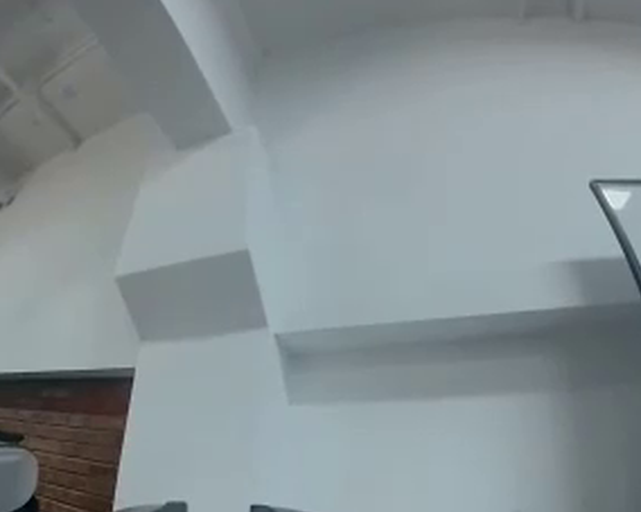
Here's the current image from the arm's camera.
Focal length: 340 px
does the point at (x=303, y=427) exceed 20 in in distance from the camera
Yes.
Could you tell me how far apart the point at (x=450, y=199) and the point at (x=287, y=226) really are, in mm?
Estimated: 474 mm.
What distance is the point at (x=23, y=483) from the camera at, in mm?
The depth is 77 mm.
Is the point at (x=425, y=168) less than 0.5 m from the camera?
No.
